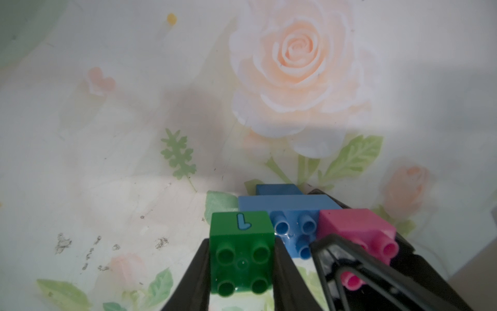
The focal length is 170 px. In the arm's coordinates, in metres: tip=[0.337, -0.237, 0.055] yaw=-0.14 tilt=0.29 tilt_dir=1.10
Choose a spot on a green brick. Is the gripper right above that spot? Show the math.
Green brick: pixel (242, 258)
Where the gripper would land: (243, 249)
Error right in the picture ≈ -0.002 m
Error up in the picture ≈ 0.006 m, after correcting for the viewing angle (in raw pixels, the point is below the landing spot)
Picture right, in the arm's axes = (cos(yaw), sin(yaw)) = (cos(-0.14), sin(-0.14)) = (0.990, -0.140)
Picture up, in the arm's axes = (-sin(yaw), cos(yaw)) = (0.140, 0.990)
Move = error right · picture right + error up · picture up = -0.002 · (0.990, -0.140) + 0.006 · (0.140, 0.990) = (-0.001, 0.006) m
Target = tip + move = (0.337, -0.237) + (-0.001, 0.006) = (0.336, -0.231) m
Length of the move = √((-0.001)² + 0.006²) = 0.006 m
Lined up (within 0.02 m)? 0.006 < 0.02, so yes
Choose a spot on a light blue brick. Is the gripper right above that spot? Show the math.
Light blue brick: pixel (290, 205)
Where the gripper would land: (243, 249)
Error right in the picture ≈ 0.033 m
Error up in the picture ≈ 0.013 m
Picture right, in the arm's axes = (cos(yaw), sin(yaw)) = (cos(-0.14), sin(-0.14)) = (0.990, -0.140)
Picture up, in the arm's axes = (-sin(yaw), cos(yaw)) = (0.140, 0.990)
Move = error right · picture right + error up · picture up = 0.033 · (0.990, -0.140) + 0.013 · (0.140, 0.990) = (0.034, 0.008) m
Target = tip + move = (0.337, -0.237) + (0.034, 0.008) = (0.371, -0.229) m
Length of the move = √(0.034² + 0.008²) = 0.035 m
Lined up (within 0.02 m)? 0.035 ≥ 0.02, so no
